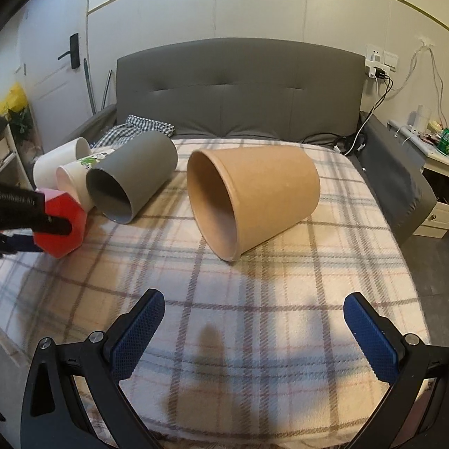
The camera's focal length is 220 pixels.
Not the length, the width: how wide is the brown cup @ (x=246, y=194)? approx. 0.072 m
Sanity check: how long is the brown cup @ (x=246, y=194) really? approx. 0.116 m
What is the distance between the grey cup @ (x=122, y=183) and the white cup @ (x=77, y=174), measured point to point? approx. 0.078 m
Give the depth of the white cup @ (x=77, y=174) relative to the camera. approx. 0.170 m
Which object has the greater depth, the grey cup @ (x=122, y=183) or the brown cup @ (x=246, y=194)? the grey cup
